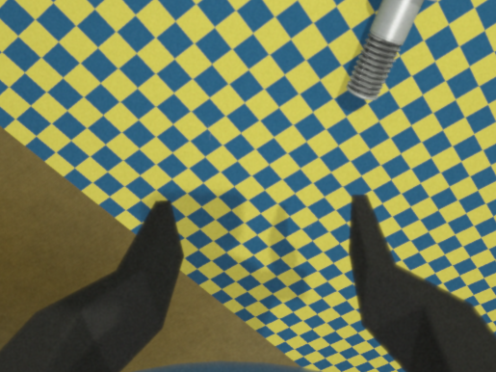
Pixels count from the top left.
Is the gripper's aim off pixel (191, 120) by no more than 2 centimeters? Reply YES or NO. NO
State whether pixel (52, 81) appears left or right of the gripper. left
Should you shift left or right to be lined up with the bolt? right
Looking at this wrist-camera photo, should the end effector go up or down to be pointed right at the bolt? up
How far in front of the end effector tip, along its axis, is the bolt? 7.9 centimeters
